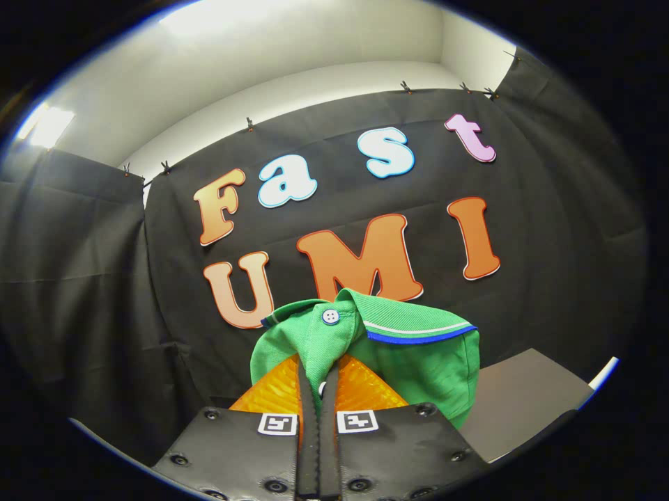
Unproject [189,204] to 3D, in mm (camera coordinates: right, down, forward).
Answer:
(-720, -268, 930)

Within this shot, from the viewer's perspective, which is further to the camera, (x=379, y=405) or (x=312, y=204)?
(x=312, y=204)

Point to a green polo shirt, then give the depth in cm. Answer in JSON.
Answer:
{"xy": [416, 362], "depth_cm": 11.7}

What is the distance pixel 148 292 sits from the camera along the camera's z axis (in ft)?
2.522

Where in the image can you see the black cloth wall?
(95, 299)

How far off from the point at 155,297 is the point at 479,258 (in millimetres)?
1390

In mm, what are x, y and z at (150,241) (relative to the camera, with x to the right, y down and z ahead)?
(-951, -63, 871)

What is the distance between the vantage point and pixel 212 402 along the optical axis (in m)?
0.702

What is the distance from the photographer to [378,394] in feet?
0.270

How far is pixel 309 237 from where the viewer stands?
78.2 centimetres

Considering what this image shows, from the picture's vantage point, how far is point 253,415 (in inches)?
2.29

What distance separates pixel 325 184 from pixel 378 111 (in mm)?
507

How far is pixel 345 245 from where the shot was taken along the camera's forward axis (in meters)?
0.759

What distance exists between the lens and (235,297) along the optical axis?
80.9 cm

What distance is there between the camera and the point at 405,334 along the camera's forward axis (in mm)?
119

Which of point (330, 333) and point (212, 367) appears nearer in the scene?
point (330, 333)

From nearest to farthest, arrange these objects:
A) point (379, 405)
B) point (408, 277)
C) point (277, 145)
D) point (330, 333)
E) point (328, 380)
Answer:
point (379, 405)
point (328, 380)
point (330, 333)
point (408, 277)
point (277, 145)

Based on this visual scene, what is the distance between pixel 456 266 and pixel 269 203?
0.743 m

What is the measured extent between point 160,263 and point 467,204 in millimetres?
1367
